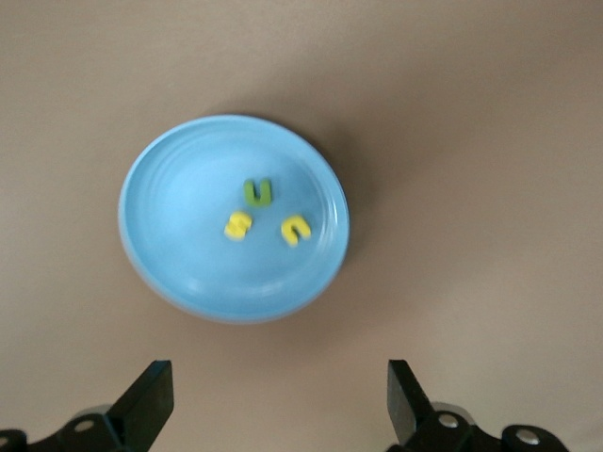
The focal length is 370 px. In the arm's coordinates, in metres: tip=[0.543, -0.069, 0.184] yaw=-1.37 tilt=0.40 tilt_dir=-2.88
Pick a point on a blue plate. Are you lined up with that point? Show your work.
Blue plate: at (170, 264)
Where the gripper would land: (286, 203)
Error right in the image: about -0.112 m
Error up in the image: about -0.054 m
Image right, in the arm's axes = (cos(yaw), sin(yaw)) = (cos(-1.37), sin(-1.37)) = (0.199, -0.980)
Image up, in the arm's axes = (-sin(yaw), cos(yaw)) = (0.980, 0.199)
Move = error right * image right + error up * image up = -0.112 * (0.199, -0.980) + (-0.054) * (0.980, 0.199) = (-0.075, 0.099) m
New position = tip + move = (0.543, -0.069) + (-0.075, 0.099) = (0.468, 0.030) m
Length of the move = sqrt((-0.075)^2 + 0.099^2) = 0.124 m
Lined up (within 0.02 m)? 0.124 >= 0.02, so no
